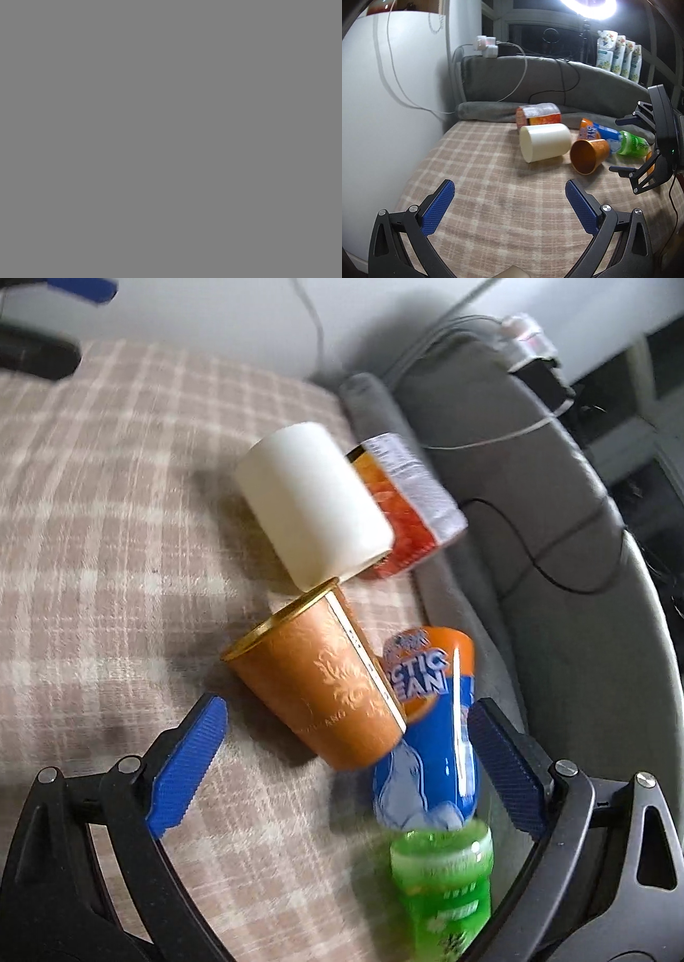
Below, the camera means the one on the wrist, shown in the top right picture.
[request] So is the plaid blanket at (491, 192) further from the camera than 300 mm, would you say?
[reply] no
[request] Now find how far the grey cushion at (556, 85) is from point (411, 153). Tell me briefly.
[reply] I get 448 mm.
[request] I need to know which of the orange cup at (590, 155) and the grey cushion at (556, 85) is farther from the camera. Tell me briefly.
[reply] The grey cushion, it's more distant.
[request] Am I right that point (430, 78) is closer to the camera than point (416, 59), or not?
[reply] no
